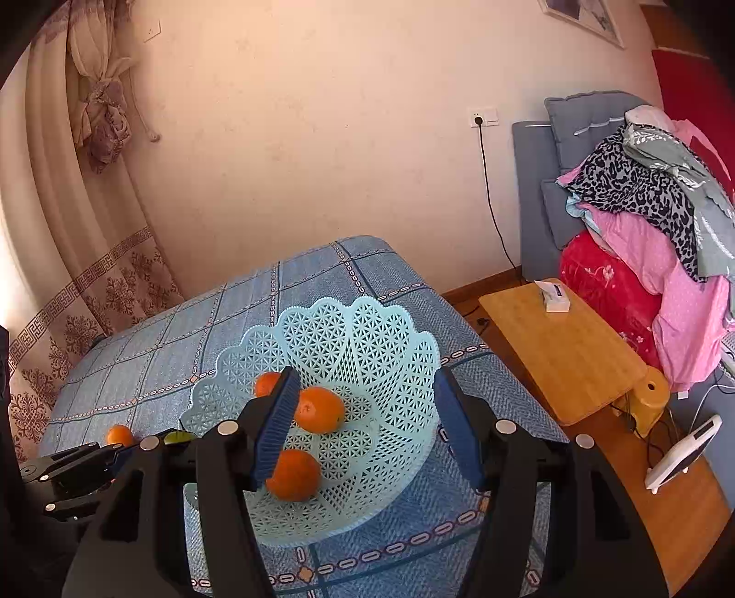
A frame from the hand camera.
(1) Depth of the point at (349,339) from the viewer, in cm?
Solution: 26.0 centimeters
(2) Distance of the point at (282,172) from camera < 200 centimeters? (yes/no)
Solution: Yes
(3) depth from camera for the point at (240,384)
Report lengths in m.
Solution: 0.248 meters
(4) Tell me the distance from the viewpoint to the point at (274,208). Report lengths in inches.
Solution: 41.5 inches
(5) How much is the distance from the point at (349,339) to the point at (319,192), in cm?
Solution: 94.6 centimeters
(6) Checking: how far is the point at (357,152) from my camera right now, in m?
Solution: 1.012 meters
